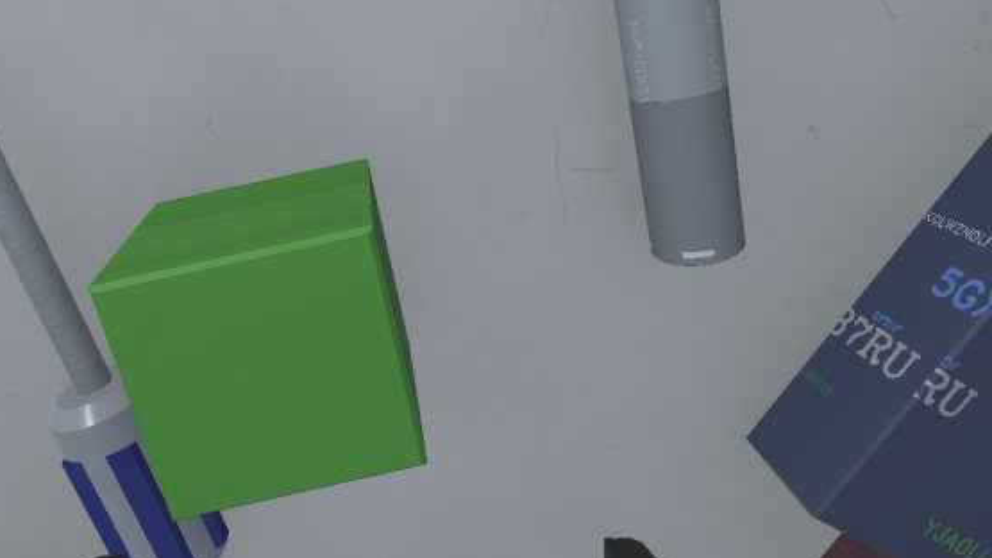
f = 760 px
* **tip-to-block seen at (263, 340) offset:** 15mm to the left / 44mm up / 7mm back
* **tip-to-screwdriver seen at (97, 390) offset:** 53mm to the left / 22mm up / 20mm forward
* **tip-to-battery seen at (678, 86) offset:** 56mm to the right / 80mm up / 21mm forward
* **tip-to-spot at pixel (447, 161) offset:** 16mm to the right / 64mm up / 37mm forward
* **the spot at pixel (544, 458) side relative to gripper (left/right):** right
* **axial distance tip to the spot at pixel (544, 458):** 43mm
